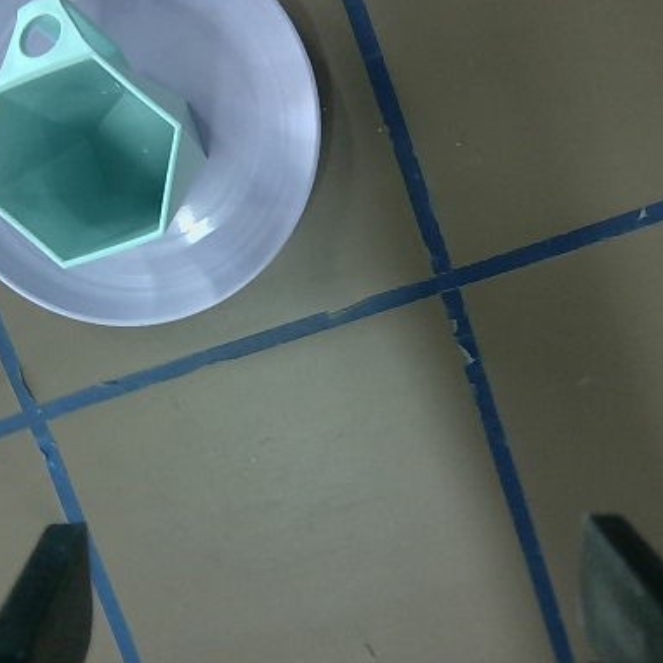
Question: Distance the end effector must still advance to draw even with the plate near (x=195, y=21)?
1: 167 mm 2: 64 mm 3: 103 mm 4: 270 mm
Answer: 4

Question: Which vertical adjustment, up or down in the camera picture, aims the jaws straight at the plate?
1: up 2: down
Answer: 1

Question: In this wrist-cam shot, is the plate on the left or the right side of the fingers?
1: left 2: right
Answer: 1

